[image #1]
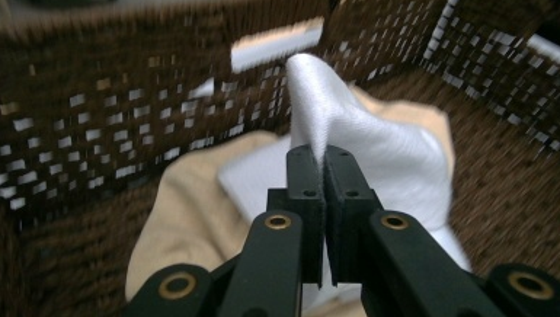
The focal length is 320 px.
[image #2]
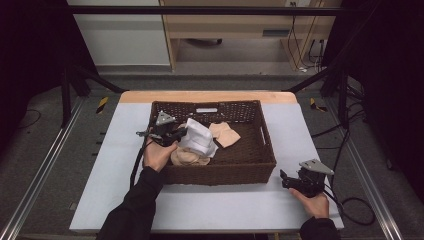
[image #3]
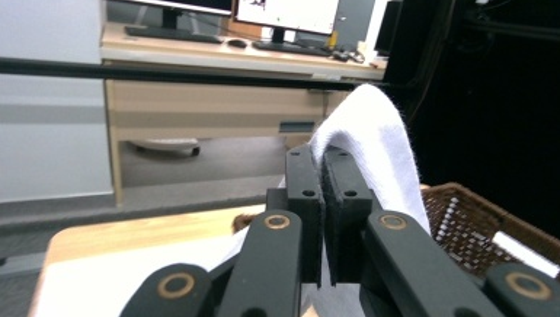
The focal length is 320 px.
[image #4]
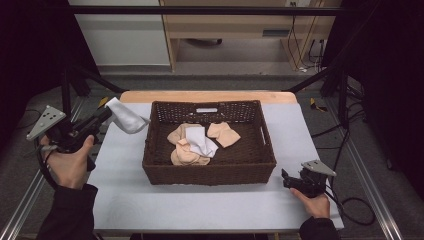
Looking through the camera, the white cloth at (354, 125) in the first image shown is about 0.122 m away.
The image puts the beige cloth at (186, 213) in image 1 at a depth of 0.195 m.
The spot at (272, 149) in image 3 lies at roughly 2.334 m from the camera.
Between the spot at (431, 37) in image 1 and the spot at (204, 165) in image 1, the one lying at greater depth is the spot at (431, 37) in image 1.
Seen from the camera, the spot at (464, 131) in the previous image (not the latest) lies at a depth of 1.545 m.
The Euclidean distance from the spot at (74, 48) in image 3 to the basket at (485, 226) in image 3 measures 1.382 m.
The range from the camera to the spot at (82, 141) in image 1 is 0.177 m.
